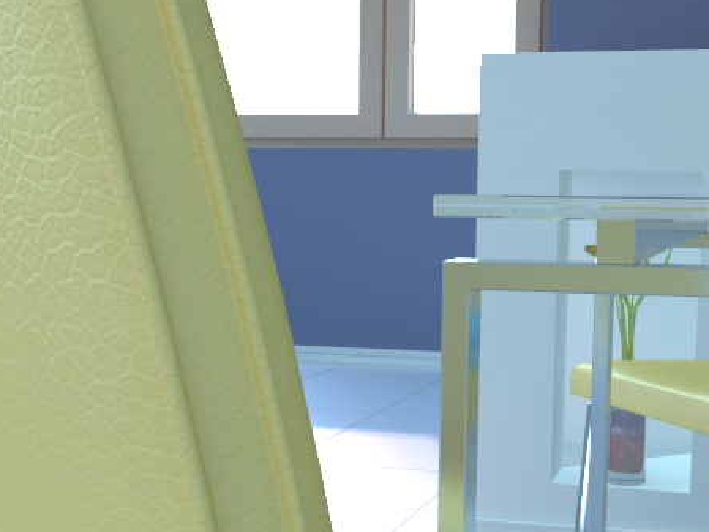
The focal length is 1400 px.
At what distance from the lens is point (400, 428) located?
3436 millimetres

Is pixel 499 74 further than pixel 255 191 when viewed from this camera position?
Yes

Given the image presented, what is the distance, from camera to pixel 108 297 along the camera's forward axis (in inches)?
8.1

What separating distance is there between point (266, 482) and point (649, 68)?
6.57 feet

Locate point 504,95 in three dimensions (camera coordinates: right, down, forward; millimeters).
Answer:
(233, -263, 2197)

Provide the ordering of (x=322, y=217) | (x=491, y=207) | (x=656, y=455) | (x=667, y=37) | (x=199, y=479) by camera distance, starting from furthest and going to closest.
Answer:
(x=322, y=217) > (x=667, y=37) > (x=656, y=455) > (x=491, y=207) > (x=199, y=479)

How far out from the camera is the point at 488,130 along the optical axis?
86.9 inches

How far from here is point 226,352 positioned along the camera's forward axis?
20 centimetres

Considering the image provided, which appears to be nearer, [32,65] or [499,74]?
[32,65]

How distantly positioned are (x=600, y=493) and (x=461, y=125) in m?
3.19

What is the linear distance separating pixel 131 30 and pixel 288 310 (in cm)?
448

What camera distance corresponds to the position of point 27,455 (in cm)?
25

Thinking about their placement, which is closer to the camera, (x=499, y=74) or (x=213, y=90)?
(x=213, y=90)

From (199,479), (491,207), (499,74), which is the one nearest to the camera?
(199,479)

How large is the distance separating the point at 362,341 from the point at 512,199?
12.7ft

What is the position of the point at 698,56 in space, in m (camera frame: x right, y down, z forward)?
(0.51, -0.31, 2.11)

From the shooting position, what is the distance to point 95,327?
21 centimetres

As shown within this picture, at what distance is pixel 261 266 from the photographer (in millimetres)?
210

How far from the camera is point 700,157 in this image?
2.11 metres

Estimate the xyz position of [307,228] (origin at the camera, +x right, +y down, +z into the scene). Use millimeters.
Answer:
(-156, -123, 4637)

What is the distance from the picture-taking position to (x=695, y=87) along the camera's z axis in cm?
211

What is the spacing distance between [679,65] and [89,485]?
1990 mm

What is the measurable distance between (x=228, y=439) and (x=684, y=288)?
22.3 inches
